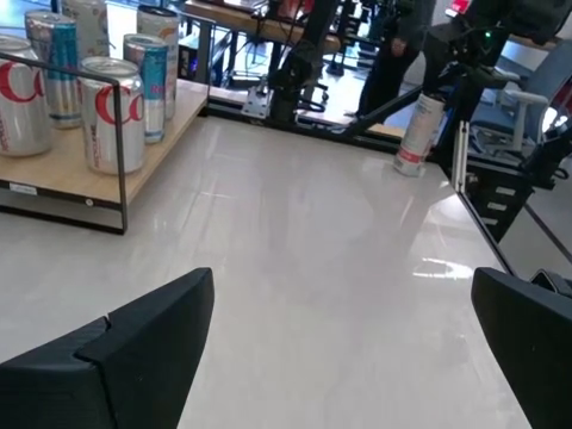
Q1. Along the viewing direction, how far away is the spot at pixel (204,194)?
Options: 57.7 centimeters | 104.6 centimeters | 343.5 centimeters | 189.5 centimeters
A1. 57.7 centimeters

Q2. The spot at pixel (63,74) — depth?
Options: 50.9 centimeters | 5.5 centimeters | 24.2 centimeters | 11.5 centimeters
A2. 50.9 centimeters

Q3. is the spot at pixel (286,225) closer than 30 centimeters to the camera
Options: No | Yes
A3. No

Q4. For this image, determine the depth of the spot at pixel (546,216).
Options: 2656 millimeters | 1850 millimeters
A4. 2656 millimeters

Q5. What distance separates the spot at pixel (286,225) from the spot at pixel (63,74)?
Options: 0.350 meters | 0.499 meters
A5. 0.350 meters

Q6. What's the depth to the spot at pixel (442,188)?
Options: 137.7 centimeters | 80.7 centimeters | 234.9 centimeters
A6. 80.7 centimeters

